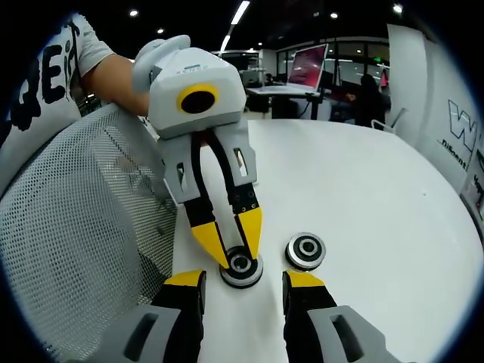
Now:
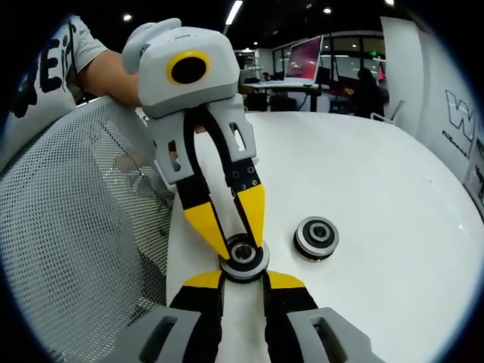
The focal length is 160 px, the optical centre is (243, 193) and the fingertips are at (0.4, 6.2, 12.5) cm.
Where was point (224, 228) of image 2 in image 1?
[224, 240]
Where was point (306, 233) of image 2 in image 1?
[296, 247]
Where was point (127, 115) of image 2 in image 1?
[131, 123]
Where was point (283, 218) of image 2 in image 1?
[278, 232]
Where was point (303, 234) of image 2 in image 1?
[293, 248]
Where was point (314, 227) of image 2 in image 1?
[303, 242]
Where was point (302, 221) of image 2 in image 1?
[294, 237]
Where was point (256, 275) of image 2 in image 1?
[251, 282]
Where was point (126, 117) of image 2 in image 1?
[131, 125]
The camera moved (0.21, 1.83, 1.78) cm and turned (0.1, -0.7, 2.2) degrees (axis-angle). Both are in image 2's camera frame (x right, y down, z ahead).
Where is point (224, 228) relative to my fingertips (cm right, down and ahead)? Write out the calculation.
Match in image 1: (224, 240)
Lens distortion: too large to triangulate
Depth ≈ 16.4 cm
Right of the camera = (x − centre x) × depth / focal length = (224 − 243) × 16.4 / 160 = -1.9 cm
Down from the camera = (y − centre y) × depth / focal length = (228 − 193) × 16.4 / 160 = 3.6 cm
Offset = (right, down, depth) − fingertips = (-1.9, 3.6, 16.4) − (0.4, 6.2, 12.5) = (-2.3, -2.6, 3.9) cm
If I closed now, would that point be between the fingertips? no
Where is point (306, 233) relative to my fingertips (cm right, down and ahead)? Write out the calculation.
Match in image 1: (296, 247)
Lens distortion: too large to triangulate
Depth ≈ 13.3 cm
Right of the camera ≈ 5.7 cm
Down from the camera ≈ 3.6 cm
Offset = (right, down, depth) − fingertips = (5.7, 3.6, 13.3) − (0.4, 6.2, 12.5) = (5.3, -2.6, 0.8) cm
If I closed now, would that point be between the fingertips? no
